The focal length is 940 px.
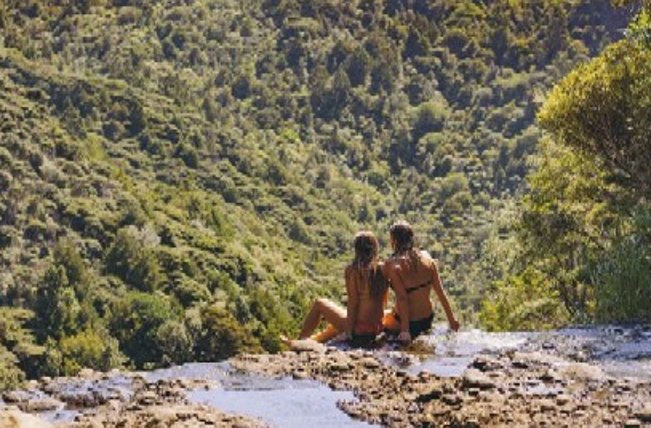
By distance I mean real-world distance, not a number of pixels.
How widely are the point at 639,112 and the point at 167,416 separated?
11420 mm

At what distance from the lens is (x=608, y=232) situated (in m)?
20.1

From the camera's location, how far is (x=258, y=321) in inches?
2824

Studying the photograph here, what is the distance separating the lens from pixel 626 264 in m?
11.1

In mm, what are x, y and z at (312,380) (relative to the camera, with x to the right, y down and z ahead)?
(-102, 1339, 7501)

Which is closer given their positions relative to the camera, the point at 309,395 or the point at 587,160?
the point at 309,395

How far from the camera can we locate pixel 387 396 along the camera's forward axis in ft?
21.7

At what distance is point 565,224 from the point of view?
24.2 meters

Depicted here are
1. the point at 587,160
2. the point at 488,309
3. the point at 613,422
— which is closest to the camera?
the point at 613,422

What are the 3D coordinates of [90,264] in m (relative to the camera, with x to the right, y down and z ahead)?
(-19.19, 4.11, 76.55)

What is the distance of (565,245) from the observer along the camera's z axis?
2428 cm

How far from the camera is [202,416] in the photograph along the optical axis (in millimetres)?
5981

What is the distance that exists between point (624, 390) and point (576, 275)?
1444cm

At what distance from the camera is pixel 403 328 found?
30.0 feet

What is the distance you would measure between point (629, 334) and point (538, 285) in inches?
759

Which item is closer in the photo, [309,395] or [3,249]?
[309,395]

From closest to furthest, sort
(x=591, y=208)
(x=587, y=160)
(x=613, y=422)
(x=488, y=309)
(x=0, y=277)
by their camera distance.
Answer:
(x=613, y=422), (x=587, y=160), (x=591, y=208), (x=488, y=309), (x=0, y=277)

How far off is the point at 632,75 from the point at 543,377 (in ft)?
35.1

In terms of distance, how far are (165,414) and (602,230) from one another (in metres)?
15.7

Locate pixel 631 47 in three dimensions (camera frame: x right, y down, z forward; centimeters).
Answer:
(566, -309, 1723)

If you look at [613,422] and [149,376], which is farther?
[149,376]

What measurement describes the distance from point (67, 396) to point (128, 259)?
72068 millimetres

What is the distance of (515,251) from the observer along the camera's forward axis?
30439 mm
